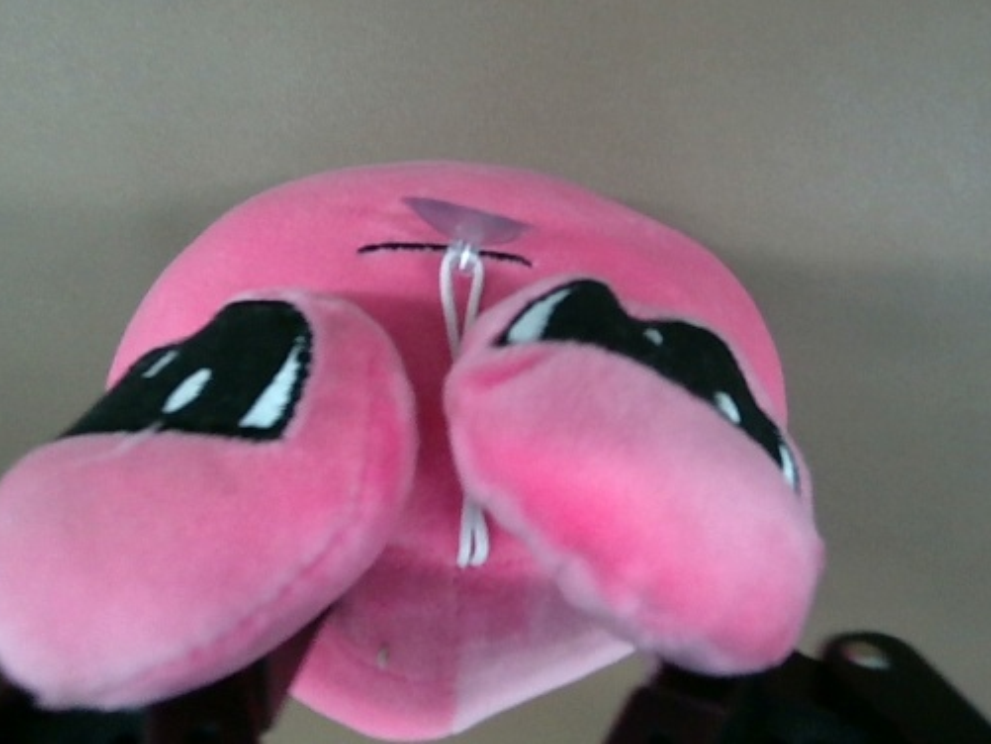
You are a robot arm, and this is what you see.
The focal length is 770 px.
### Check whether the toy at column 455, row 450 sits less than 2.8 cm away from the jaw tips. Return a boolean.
False

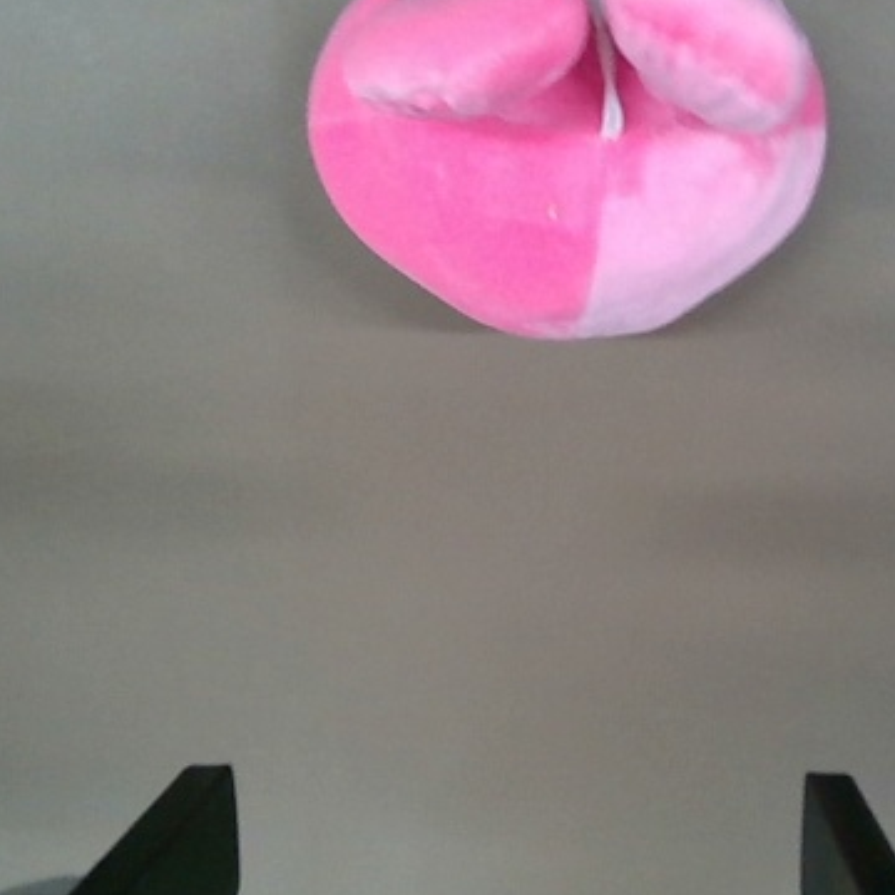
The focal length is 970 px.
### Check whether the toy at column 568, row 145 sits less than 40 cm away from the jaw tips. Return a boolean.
True

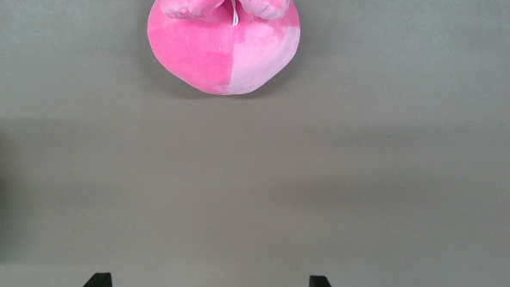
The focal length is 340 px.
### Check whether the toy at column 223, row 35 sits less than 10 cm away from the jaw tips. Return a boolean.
False

